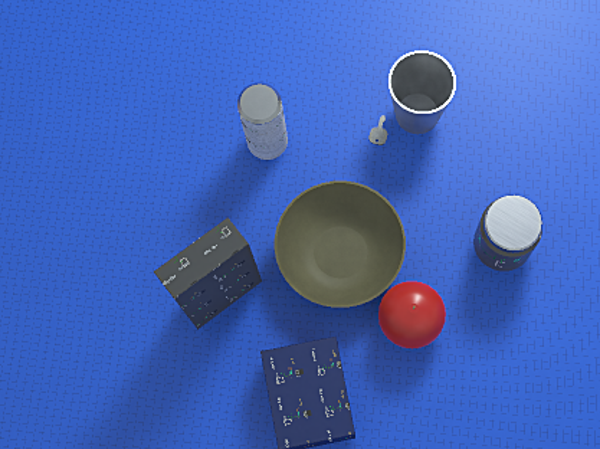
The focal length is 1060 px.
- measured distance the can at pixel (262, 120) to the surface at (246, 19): 0.24m
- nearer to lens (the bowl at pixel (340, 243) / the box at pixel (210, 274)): the box
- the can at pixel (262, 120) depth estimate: 1.29m
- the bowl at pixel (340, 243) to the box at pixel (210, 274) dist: 0.24m
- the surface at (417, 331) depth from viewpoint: 1.27m
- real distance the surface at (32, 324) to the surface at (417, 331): 0.48m
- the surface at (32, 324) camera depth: 1.37m
